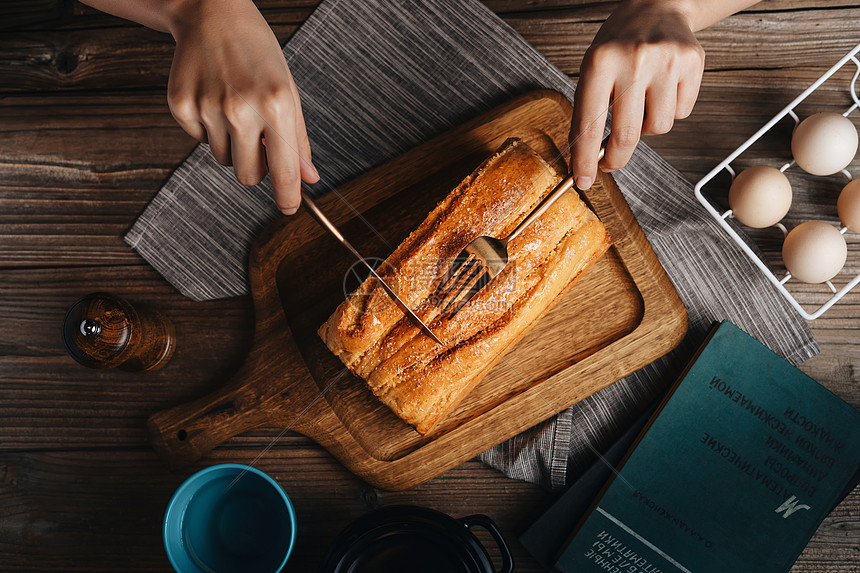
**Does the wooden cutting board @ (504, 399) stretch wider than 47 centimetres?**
No

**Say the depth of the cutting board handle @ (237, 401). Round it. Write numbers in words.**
Forty-eight centimetres

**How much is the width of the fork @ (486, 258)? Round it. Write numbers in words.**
Three centimetres

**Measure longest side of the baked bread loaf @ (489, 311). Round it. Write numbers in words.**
Nineteen centimetres

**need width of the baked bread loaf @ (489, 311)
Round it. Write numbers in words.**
Ten centimetres

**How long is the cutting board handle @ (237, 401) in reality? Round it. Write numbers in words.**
Twelve centimetres

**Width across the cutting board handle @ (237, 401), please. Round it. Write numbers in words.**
Four centimetres

